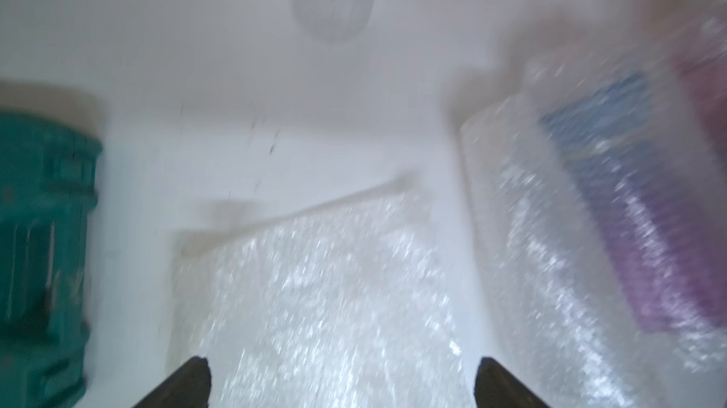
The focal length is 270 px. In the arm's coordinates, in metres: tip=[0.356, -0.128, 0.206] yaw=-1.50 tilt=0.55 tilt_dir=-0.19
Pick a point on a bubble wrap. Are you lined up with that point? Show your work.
Bubble wrap: at (312, 309)
Spot straight below the gripper: (313, 281)
Gap right in the picture ≈ -0.001 m
Gap up in the picture ≈ -0.026 m
Picture right, in the arm's axes = (cos(yaw), sin(yaw)) = (cos(-1.50), sin(-1.50)) = (0.071, -0.997)
Picture up, in the arm's axes = (-sin(yaw), cos(yaw)) = (0.997, 0.071)
Move = gap right * picture right + gap up * picture up = -0.001 * (0.071, -0.997) + (-0.026) * (0.997, 0.071) = (-0.026, -0.001) m
New position = tip + move = (0.356, -0.128) + (-0.026, -0.001) = (0.330, -0.129) m
Length of the move = sqrt((-0.026)^2 + (-0.001)^2) = 0.026 m
Lined up (within 0.02 m)? 0.026 >= 0.02, so no
